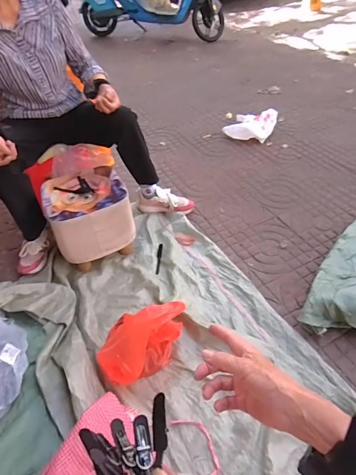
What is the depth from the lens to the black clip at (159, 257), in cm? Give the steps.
Opposite edges: (160, 243), (157, 275)
Actual size across the view ≈ 11.3 cm
Size in pixels = √((160 - 157)² + (275 - 243)²) = 32 px
Focal length ≈ 340 px
Distance = focal length × actual size / size in pixels = 340 × 11.3 / 32 = 120.1 cm
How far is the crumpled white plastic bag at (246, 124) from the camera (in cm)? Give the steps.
Opposite edges: (222, 130), (277, 120)
Actual size across the view ≈ 30.1 cm
Size in pixels = √((277 - 222)² + (130 - 120)²) = 56 px
Distance = focal length × actual size / size in pixels = 340 × 30.1 / 56 = 182.8 cm
